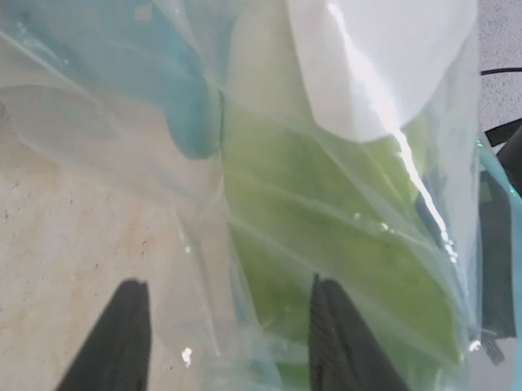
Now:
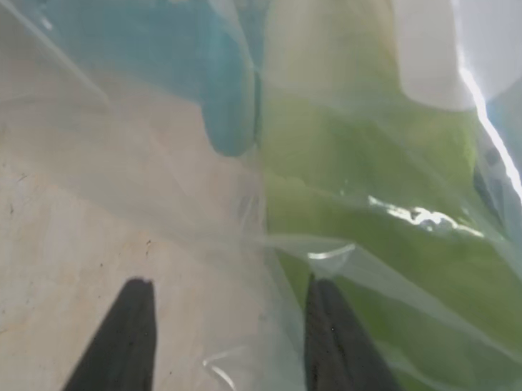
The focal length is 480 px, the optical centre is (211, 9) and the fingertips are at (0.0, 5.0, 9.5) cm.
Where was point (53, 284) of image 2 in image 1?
[50, 283]
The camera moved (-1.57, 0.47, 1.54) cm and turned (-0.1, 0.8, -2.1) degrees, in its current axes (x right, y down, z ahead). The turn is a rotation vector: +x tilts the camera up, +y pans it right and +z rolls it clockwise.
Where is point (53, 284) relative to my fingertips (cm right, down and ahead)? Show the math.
In image 1: (50, 283)
Lens distortion: small
Without the rotation = (50, 283) rotated by (0.1, -0.8, 2.1) degrees = (33, 277)
Disparity in x = 33 − 53 = -20 px
Pixels from centre = 33 − 211 = -178 px
Depth = (focal length × move right − pixels from centre × move ahead) / disparity = (480 × (-1.57) − (-178) × 1.54) / (-20) = (-753.6 − (-274.12)) / (-20) = -479.48 / (-20) = 24.0 cm
Right of the camera ≈ -7.9 cm
Down from the camera ≈ 12.9 cm
From the fingertips = (right, down, depth) − fingertips = (-7.9, 12.9, 24.0) − (0.0, 5.0, 9.5) = (-7.9, 7.9, 14.5) cm
Would closing now pinch that exact spot? no
